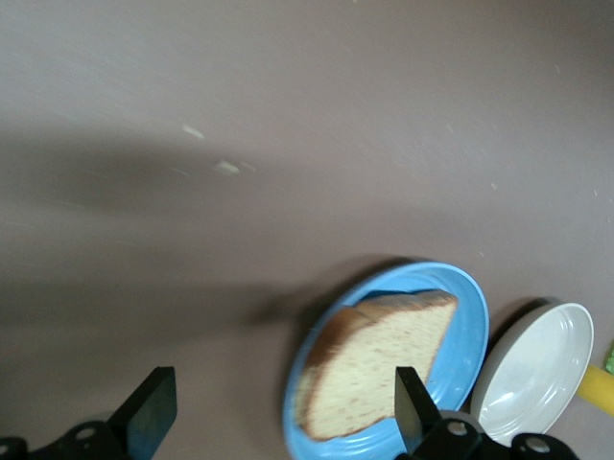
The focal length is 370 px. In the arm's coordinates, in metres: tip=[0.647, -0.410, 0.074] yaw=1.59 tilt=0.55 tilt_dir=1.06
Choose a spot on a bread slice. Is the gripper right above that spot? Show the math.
Bread slice: at (382, 334)
Going straight down, the gripper lands at: (232, 295)
Offset right in the image: about 0.088 m
Offset up in the image: about -0.038 m
Image right, in the arm's axes = (cos(yaw), sin(yaw)) = (cos(1.59), sin(1.59)) = (-0.019, 1.000)
Image up, in the arm's axes = (-sin(yaw), cos(yaw)) = (-1.000, -0.019)
Move = offset right * image right + offset up * image up = 0.088 * (-0.019, 1.000) + (-0.038) * (-1.000, -0.019) = (0.036, 0.089) m
Target = tip + move = (0.647, -0.410) + (0.036, 0.089) = (0.683, -0.321) m
Length of the move = sqrt(0.036^2 + 0.089^2) = 0.096 m
Lined up (within 0.02 m)? 0.096 >= 0.02, so no
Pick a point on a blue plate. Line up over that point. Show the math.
Blue plate: at (459, 359)
Going straight down, the gripper lands at: (232, 295)
Offset right in the image: about 0.203 m
Offset up in the image: about -0.120 m
Image right, in the arm's axes = (cos(yaw), sin(yaw)) = (cos(1.59), sin(1.59)) = (-0.019, 1.000)
Image up, in the arm's axes = (-sin(yaw), cos(yaw)) = (-1.000, -0.019)
Move = offset right * image right + offset up * image up = 0.203 * (-0.019, 1.000) + (-0.120) * (-1.000, -0.019) = (0.116, 0.205) m
Target = tip + move = (0.647, -0.410) + (0.116, 0.205) = (0.763, -0.205) m
Length of the move = sqrt(0.116^2 + 0.205^2) = 0.236 m
Already lined up (within 0.02 m)? 0.236 >= 0.02, so no
